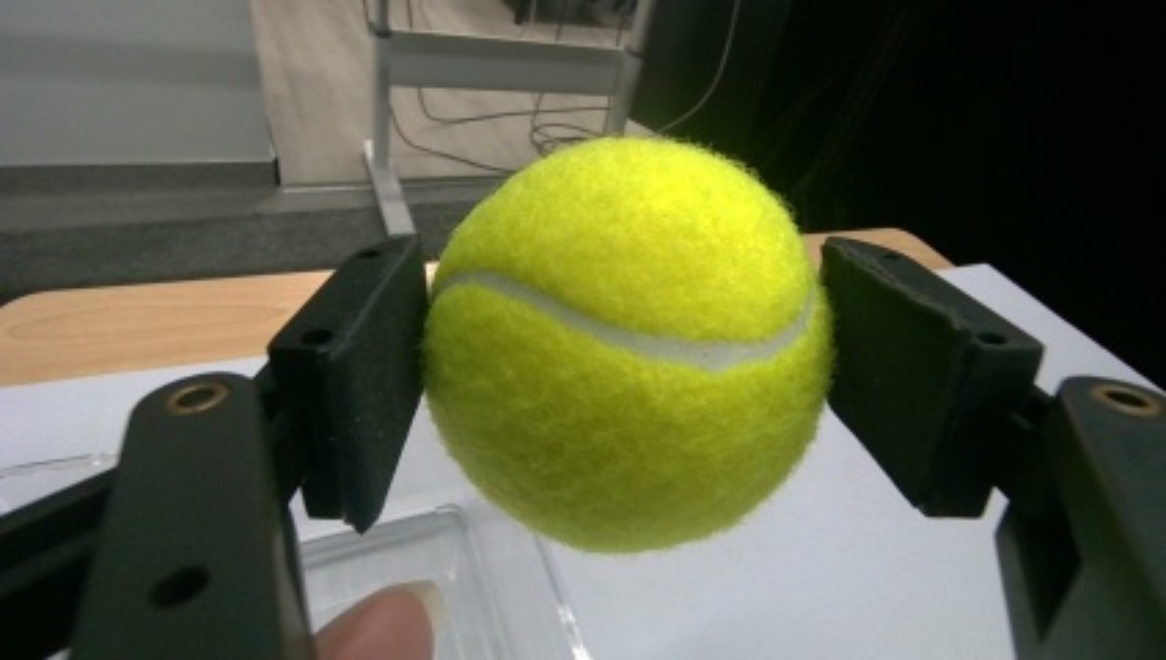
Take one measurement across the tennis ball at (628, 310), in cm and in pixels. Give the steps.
Actual size ≈ 5.5 cm
Edges: (628, 138), (628, 551)
Size in pixels = 551 - 138 = 413 px
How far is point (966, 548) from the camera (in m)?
0.33
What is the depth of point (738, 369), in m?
0.07
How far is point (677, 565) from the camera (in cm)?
28.1
